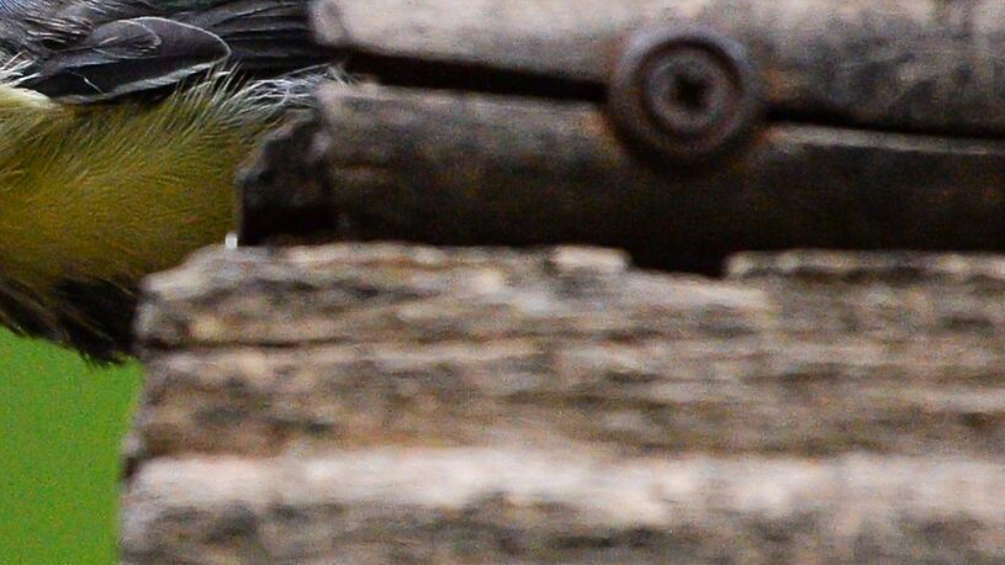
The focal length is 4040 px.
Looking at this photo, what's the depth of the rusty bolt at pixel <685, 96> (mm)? 309 millimetres
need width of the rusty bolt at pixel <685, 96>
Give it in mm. 11 millimetres
